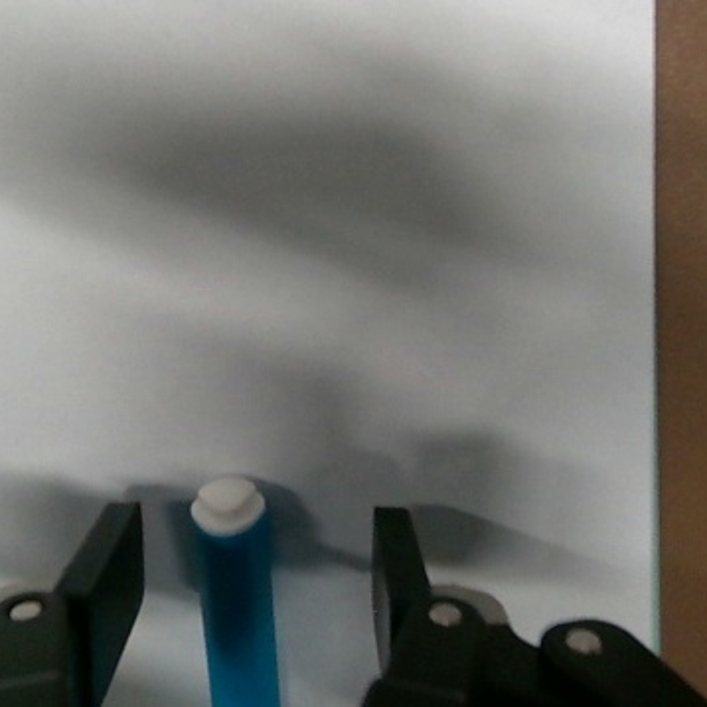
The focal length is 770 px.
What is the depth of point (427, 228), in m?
0.15
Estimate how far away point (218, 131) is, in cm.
14.3
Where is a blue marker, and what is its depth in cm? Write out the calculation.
Position in the image: (230, 510)
Opposite edges: (203, 613), (272, 608)
Apparent size = √((272 − 203)² + (613 − 608)²) = 69 px
Actual size ≈ 1.4 cm
Distance = focal length × actual size ÷ apparent size = 770 × 1.4 ÷ 69 = 15.6 cm
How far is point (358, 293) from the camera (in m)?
0.15
